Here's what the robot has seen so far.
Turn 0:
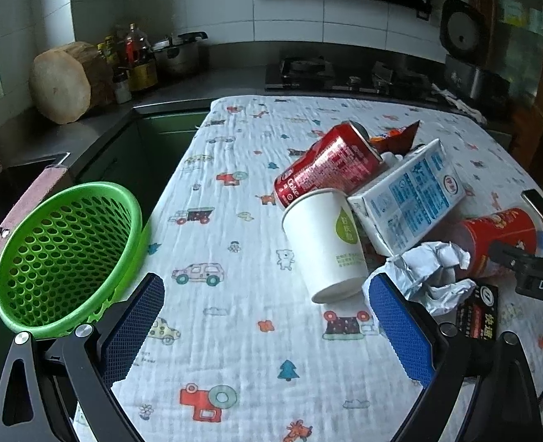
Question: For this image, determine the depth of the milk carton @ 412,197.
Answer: About 0.196 m from the camera.

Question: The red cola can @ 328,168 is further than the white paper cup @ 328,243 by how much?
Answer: The red cola can @ 328,168 is farther by 0.031 m.

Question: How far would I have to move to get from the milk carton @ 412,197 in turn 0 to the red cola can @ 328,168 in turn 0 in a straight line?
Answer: About 0.082 m apart.

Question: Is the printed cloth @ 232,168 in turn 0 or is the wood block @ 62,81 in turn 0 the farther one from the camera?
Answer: The wood block, I'd say.

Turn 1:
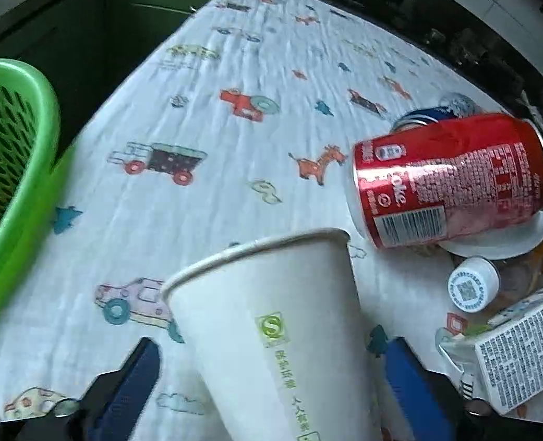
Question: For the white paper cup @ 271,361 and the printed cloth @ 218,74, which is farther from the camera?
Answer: The farther one is the printed cloth.

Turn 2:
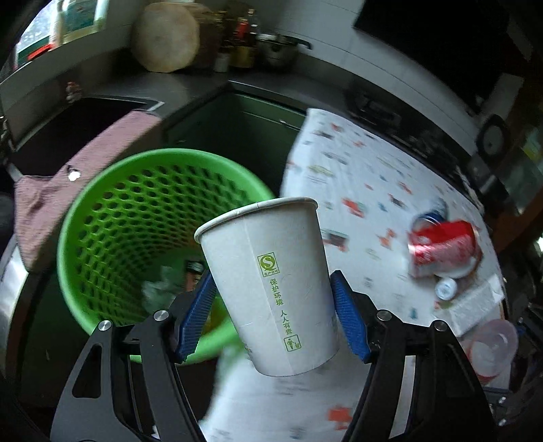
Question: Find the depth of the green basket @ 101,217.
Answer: Approximately 0.217 m.

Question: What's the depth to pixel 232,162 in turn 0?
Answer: Roughly 0.389 m.

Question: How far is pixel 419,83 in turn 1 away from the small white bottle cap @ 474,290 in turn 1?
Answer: I get 0.326 m.

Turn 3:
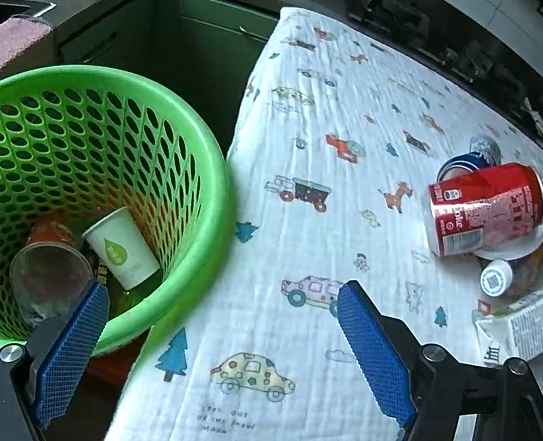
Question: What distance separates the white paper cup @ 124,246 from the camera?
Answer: Roughly 0.340 m.

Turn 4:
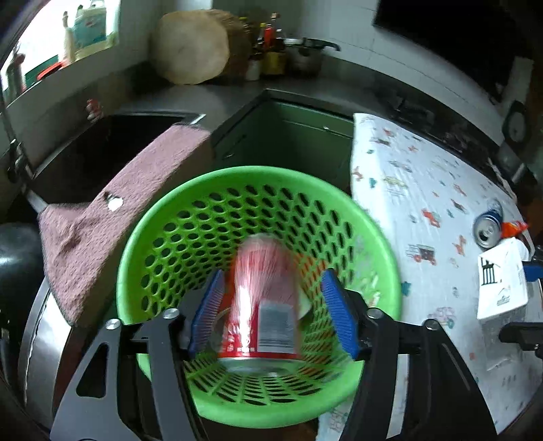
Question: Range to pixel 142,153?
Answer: Close to 0.293 m.

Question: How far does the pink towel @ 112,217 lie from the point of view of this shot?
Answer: I'd estimate 0.210 m.

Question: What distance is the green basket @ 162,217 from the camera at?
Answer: The camera is 0.201 m from the green basket @ 162,217.

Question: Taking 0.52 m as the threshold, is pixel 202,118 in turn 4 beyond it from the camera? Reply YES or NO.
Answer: NO.

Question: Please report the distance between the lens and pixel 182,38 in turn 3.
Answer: I'd say 0.669 m.

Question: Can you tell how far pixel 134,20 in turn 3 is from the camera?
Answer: About 0.543 m from the camera.

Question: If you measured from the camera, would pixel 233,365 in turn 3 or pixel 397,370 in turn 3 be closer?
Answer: Pixel 397,370 in turn 3, by the look of it.

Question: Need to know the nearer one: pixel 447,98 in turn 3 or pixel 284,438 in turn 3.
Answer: Pixel 284,438 in turn 3 is closest.

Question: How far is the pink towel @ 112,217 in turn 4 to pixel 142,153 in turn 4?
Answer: My estimate is 0.139 m.

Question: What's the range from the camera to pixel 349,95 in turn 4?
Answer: 0.679 m, roughly.

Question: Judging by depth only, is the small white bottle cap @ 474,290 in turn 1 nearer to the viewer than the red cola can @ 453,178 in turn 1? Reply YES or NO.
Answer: NO.

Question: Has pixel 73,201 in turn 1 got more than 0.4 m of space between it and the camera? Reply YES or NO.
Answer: NO.

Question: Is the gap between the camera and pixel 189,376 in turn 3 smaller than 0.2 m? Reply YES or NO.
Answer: YES.

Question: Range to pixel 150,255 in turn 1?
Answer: Close to 0.148 m.

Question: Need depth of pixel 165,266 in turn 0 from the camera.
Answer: Close to 0.252 m.

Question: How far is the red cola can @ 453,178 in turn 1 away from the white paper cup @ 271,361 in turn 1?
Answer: Close to 0.115 m.

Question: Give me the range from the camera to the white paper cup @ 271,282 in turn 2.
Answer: Maybe 0.085 m.

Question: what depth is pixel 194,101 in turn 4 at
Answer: Around 0.465 m.

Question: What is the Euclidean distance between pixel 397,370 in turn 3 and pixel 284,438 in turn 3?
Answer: Roughly 0.126 m.

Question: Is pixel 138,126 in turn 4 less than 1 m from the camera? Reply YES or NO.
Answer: YES.

